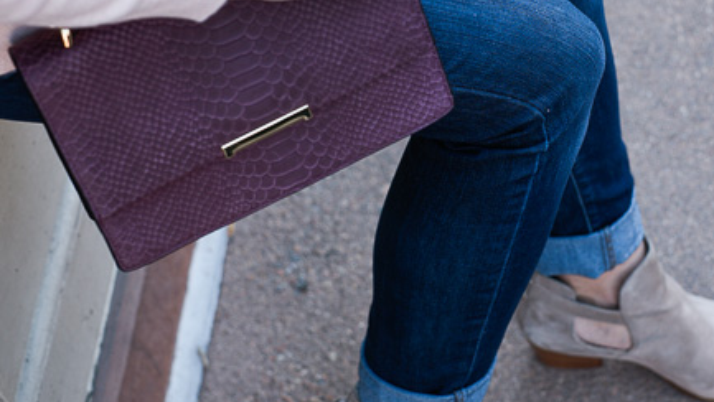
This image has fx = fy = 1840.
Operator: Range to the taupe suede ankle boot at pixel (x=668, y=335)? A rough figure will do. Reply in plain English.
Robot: It's about 1.5 meters away.
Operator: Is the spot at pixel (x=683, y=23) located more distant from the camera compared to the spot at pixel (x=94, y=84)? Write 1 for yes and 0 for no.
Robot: 1
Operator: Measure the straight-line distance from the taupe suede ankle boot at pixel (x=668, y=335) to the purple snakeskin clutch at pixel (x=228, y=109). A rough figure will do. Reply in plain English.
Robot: Approximately 0.6 meters.
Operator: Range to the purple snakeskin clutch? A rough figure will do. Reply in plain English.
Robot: Approximately 1.1 meters.
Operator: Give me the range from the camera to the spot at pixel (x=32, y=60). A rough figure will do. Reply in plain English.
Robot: The camera is 1.1 meters from the spot at pixel (x=32, y=60).
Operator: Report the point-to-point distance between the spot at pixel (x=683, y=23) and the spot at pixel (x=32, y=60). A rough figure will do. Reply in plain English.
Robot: approx 0.9 meters
